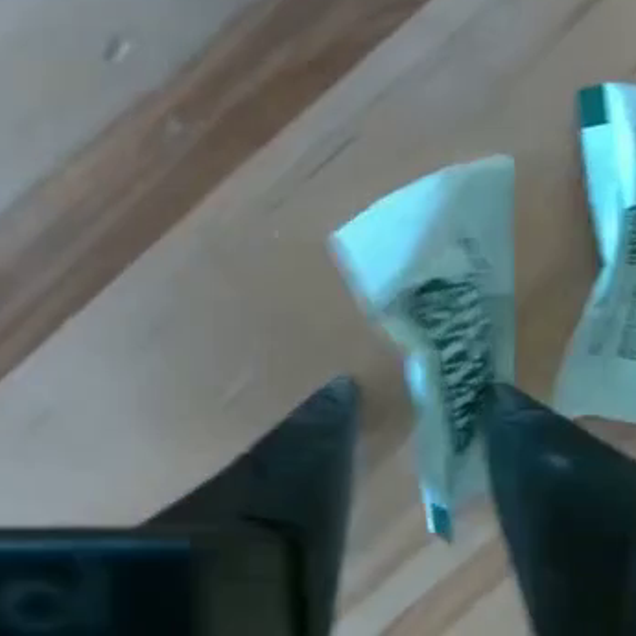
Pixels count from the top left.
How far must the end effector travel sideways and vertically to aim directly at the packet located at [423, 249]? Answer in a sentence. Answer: Shift 0.2 cm to the left and 3.2 cm up.
